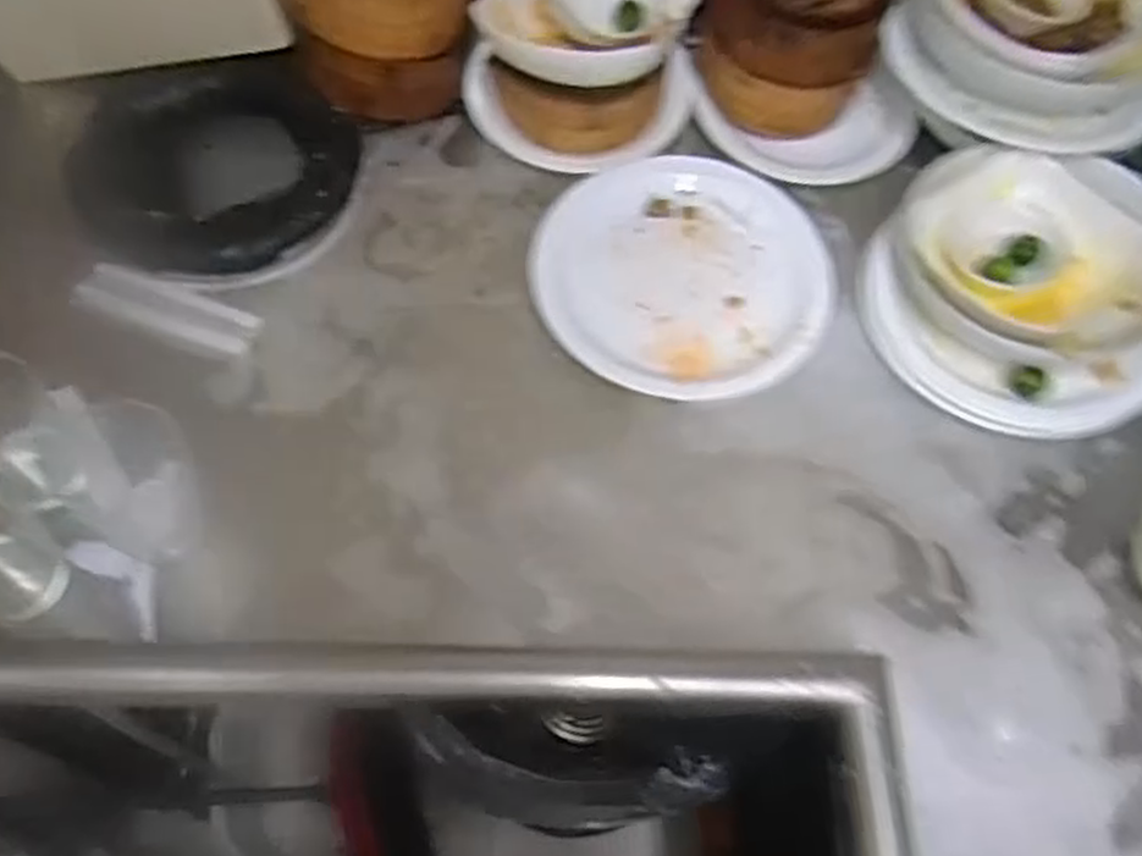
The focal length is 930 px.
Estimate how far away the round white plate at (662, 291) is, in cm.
72.9
